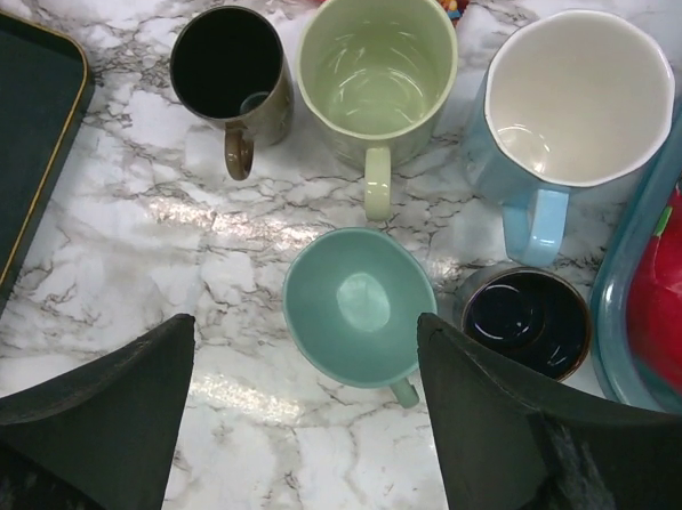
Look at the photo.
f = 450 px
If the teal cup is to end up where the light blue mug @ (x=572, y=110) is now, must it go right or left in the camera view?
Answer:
right
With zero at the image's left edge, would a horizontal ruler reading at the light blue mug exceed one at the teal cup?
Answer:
yes
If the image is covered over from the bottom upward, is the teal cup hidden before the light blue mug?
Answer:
yes
